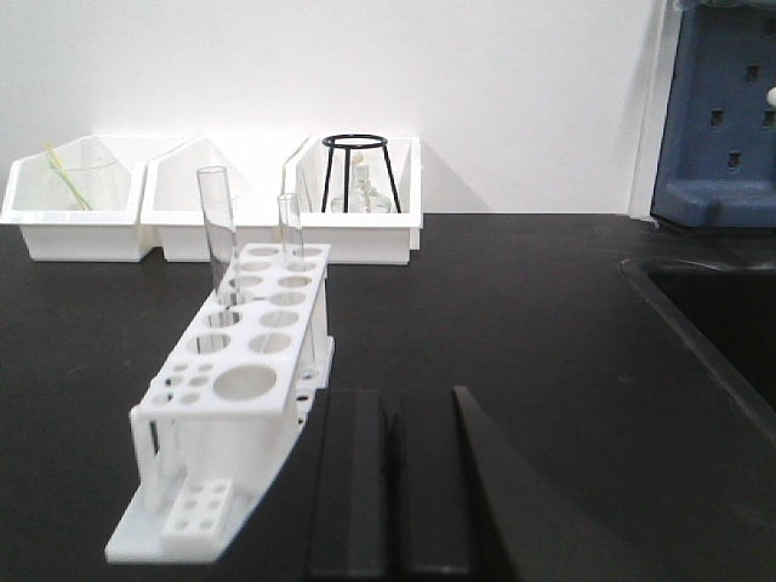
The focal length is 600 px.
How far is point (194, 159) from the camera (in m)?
0.798
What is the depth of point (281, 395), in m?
0.290
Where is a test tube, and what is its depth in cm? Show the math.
Location: (211, 178)
Opposite edges: (210, 166), (231, 305)
Size in the image = sqrt((231 - 210)^2 + (305 - 166)^2) = 141 px
Real size ≈ 8.6 cm
Distance from the camera = focal length * real size / size in the image = 600 * 8.6 / 141 = 36.6 cm
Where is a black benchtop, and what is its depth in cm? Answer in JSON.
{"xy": [515, 308], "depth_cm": 59.3}
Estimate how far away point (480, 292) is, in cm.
62.9
